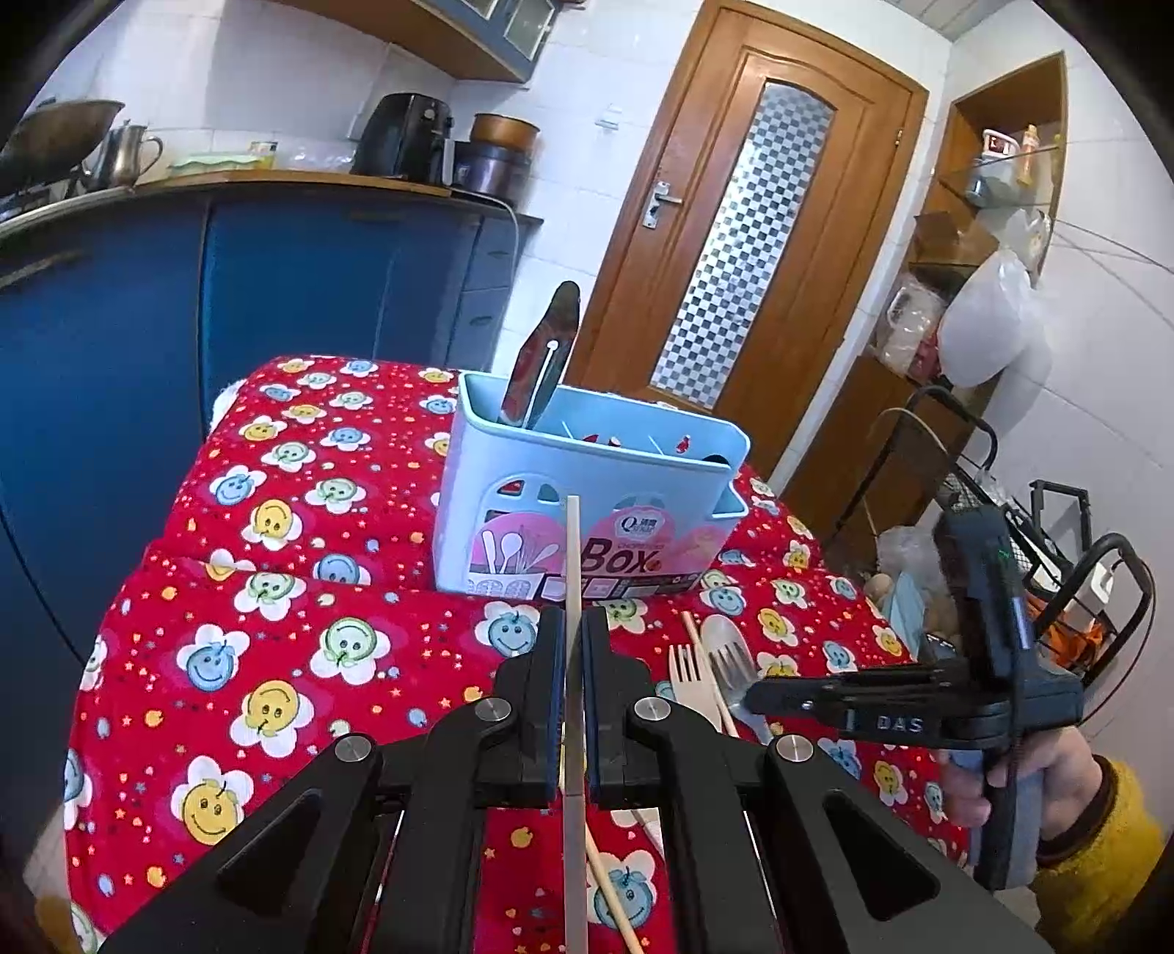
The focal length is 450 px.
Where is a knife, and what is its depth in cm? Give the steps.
Pixel: (544, 359)
Opposite edges: (522, 346), (565, 363)
Apparent size = sqrt((565 - 522)**2 + (363 - 346)**2) = 46 px
True size ~ 1.8 cm
Distance = focal length * true size / apparent size = 450 * 1.8 / 46 = 17.6 cm
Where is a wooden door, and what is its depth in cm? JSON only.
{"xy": [734, 241], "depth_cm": 128.0}
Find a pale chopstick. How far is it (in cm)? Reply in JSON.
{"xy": [573, 558], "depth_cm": 13.7}
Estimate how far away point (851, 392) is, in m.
1.229
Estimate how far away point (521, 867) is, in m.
0.137
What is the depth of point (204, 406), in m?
0.512
